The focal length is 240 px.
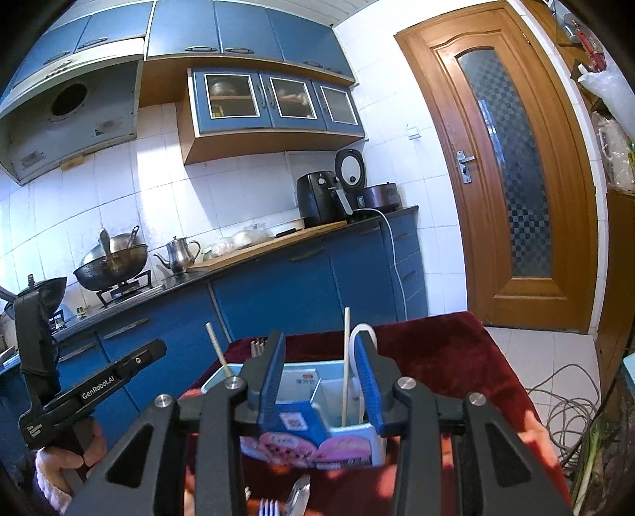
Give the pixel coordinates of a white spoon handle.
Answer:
[363,328]

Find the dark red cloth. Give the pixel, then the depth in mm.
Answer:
(436, 349), 366 mm

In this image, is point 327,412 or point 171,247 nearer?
point 327,412

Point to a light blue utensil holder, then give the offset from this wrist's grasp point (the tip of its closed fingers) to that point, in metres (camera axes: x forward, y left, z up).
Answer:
(349, 441), offset (0.059, -0.028, -0.118)

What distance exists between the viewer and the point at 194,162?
3.414 ft

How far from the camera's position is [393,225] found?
1.244 metres

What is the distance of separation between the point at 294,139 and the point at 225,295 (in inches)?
37.62

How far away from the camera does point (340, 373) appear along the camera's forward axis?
0.239m

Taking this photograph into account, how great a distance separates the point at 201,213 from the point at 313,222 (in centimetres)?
57.2

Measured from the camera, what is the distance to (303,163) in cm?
146.5

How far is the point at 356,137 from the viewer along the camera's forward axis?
1396mm

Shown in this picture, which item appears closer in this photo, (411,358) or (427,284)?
(411,358)

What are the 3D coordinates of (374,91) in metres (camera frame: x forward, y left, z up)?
(1.234, -0.367, 1.206)

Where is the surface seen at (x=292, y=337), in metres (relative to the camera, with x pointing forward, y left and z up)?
(0.566, 0.061, -0.147)

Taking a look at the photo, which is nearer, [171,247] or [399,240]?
[171,247]

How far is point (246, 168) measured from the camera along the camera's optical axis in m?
1.228

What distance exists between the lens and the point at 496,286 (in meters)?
1.112

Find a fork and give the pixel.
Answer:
(268,508)

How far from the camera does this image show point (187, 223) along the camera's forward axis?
1048 mm

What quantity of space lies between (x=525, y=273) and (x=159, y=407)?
4.862 feet

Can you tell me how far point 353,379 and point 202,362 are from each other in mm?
579
